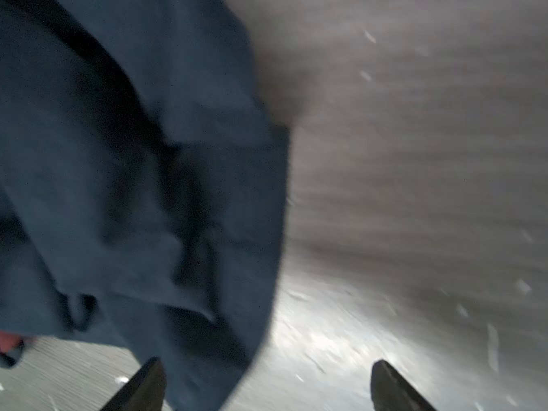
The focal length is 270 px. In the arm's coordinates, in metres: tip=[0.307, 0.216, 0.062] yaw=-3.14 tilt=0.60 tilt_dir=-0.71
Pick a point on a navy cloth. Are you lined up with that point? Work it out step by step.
Navy cloth: at (90, 148)
Where the gripper would land, going straight down: (310, 317)
Offset right in the image ~ -0.070 m
Offset up in the image ~ 0.073 m
Image right, in the arm's axes = (cos(yaw), sin(yaw)) = (cos(-3.14), sin(-3.14)) = (-1.000, -0.002)
Image up, in the arm's axes = (-sin(yaw), cos(yaw)) = (0.002, -1.000)
Move = offset right * image right + offset up * image up = -0.070 * (-1.000, -0.002) + 0.073 * (0.002, -1.000) = (0.070, -0.073) m
Goal = tip + move = (0.307, 0.216) + (0.070, -0.073) = (0.377, 0.143) m
Length of the move = sqrt(0.070**2 + (-0.073)**2) = 0.101 m
Lined up (within 0.02 m)? 0.101 >= 0.02, so no
